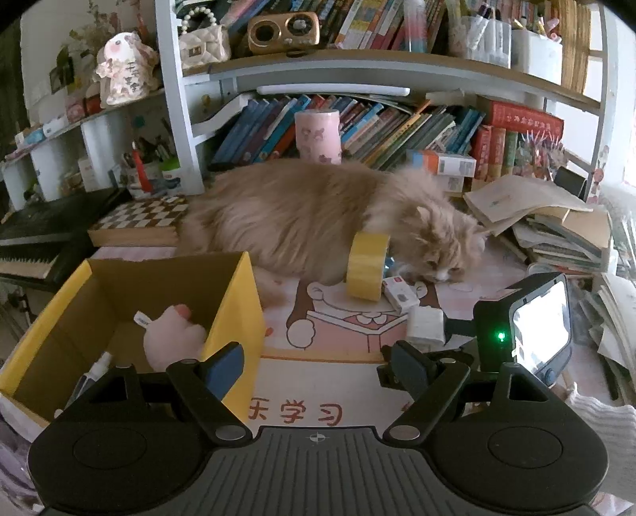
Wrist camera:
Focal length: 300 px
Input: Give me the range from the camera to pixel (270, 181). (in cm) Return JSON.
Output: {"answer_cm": 46.1}
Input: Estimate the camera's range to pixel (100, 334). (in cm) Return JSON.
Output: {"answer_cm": 31.9}
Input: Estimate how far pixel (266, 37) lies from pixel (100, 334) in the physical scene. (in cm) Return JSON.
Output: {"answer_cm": 57.8}
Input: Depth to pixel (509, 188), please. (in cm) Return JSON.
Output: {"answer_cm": 46.7}
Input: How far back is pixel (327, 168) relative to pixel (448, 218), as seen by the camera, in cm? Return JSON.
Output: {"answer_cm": 9.8}
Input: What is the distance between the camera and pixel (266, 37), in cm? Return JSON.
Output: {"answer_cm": 42.2}
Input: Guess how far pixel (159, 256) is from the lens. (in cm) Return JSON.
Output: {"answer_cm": 50.1}
